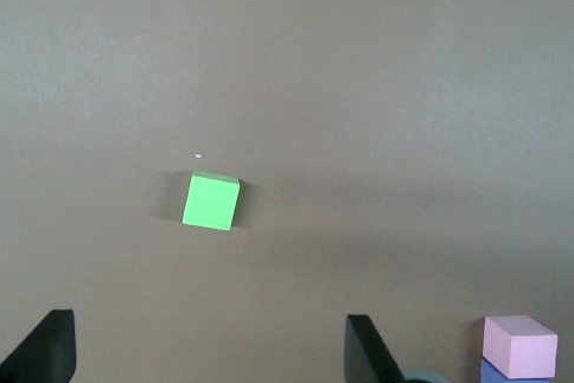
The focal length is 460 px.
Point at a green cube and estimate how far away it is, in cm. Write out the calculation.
Pixel: (214, 193)
Endpoints: (205, 227), (217, 175)
Apparent size = sqrt((217 - 205)^2 + (227 - 175)^2) = 53 px
Physical size ≈ 6.5 cm
Distance from the camera = focal length * physical size / apparent size = 460 * 6.5 / 53 = 56.4 cm
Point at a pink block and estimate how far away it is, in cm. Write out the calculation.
Pixel: (518, 345)
Endpoints: (520, 316), (520, 377)
Apparent size = 377 - 316 = 61 px
Physical size ≈ 8.4 cm
Distance from the camera = focal length * physical size / apparent size = 460 * 8.4 / 61 = 63.3 cm
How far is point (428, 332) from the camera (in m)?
0.65
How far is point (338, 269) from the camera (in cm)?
63.8
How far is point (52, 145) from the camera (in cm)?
60.7
